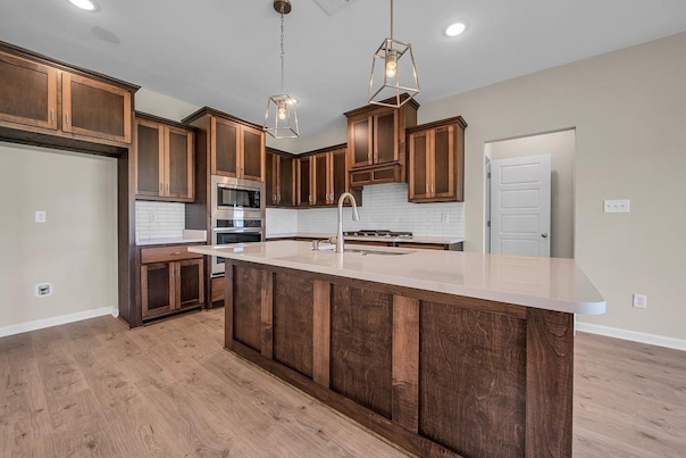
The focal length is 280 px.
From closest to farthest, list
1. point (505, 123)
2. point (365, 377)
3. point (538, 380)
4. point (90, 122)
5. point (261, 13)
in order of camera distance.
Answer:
point (538, 380)
point (365, 377)
point (261, 13)
point (90, 122)
point (505, 123)

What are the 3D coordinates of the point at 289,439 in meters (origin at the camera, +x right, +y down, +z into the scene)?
(-0.28, 1.09, 1.48)

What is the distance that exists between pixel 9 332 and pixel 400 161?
4.61 metres

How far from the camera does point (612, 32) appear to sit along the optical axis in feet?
8.30

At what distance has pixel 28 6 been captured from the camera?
213 centimetres

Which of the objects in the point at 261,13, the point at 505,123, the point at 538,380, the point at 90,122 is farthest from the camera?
the point at 505,123

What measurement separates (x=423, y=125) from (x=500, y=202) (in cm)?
184

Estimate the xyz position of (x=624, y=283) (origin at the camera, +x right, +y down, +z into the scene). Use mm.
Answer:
(2765, 536, 2803)

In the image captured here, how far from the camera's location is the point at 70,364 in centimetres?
225

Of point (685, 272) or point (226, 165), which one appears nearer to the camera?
point (685, 272)

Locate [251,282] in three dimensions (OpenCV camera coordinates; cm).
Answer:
(-71, 41, 219)

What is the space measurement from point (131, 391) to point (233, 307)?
814 millimetres

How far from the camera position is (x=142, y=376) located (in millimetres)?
2073

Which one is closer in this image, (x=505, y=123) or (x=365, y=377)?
(x=365, y=377)

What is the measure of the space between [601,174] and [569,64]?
1228mm

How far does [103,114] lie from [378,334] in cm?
339

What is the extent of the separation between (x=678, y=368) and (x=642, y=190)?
1553 mm

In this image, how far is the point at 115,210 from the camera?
3.40 meters

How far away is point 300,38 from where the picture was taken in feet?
8.39

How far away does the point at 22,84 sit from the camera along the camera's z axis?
2400mm

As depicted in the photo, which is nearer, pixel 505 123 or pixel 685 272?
pixel 685 272

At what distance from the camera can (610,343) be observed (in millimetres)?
2666

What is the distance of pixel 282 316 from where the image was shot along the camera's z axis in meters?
1.96
